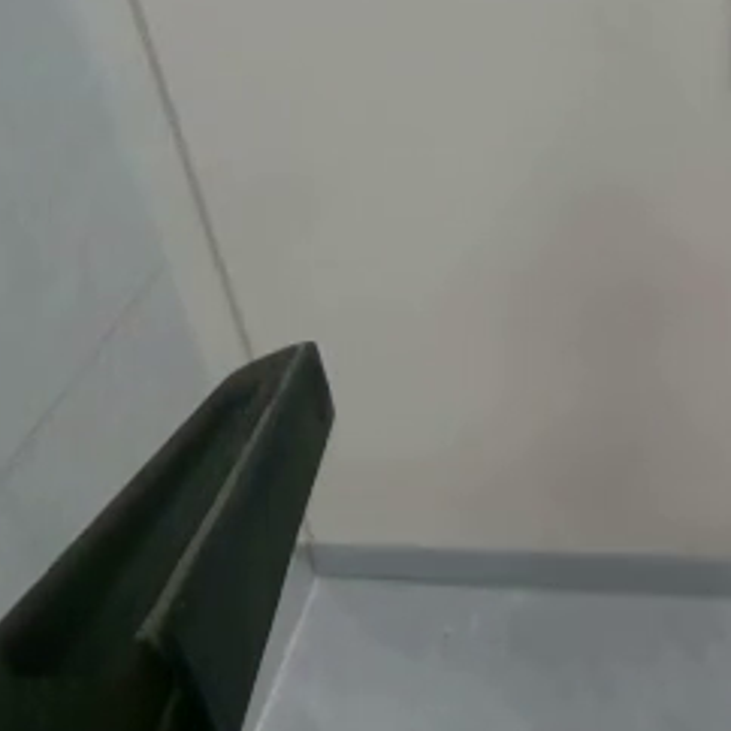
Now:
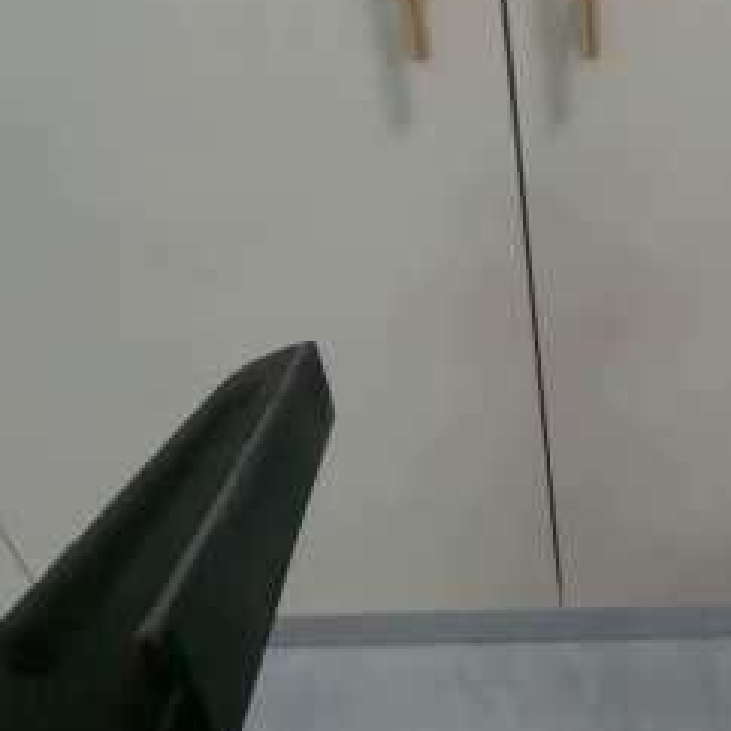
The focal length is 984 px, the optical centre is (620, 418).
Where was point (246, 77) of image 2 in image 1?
[616, 32]
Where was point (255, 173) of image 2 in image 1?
[602, 122]
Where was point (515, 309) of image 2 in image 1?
out of view
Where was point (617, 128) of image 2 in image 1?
out of view
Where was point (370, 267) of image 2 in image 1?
[686, 216]
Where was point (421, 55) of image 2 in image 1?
out of view
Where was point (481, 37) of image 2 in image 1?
out of view
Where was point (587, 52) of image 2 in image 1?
out of view
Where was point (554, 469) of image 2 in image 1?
out of view
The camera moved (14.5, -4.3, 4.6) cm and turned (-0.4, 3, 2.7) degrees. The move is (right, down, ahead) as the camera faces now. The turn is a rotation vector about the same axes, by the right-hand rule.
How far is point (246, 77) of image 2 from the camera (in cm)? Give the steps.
Match in image 1: (616, 32)
Lens distortion: small
With the camera's turn undone = (616, 32) rotated by (0.4, -3, -2.7) degrees = (546, 25)
Disparity in x = 546 - 246 = 300 px
Pixels from centre = 546 - 620 = -74 px
Depth = (focal length × move right - pixels from centre × move ahead) / disparity = (984 × 14.5 - (-74) × 4.6) / 300 = (14268 - (-340.4)) / 300 = 14608.4 / 300 = 48.7 cm
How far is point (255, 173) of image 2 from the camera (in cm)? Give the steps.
Match in image 1: (602, 122)
Lens distortion: small
With the camera's turn undone = (602, 122) rotated by (0.4, -3, -2.7) degrees = (536, 116)
Disparity in x = 536 - 255 = 281 px
Pixels from centre = 536 - 620 = -84 px
Depth = (focal length × move right - pixels from centre × move ahead) / disparity = (984 × 14.5 - (-84) × 4.6) / 281 = (14268 - (-386.4)) / 281 = 14654.4 / 281 = 52.2 cm
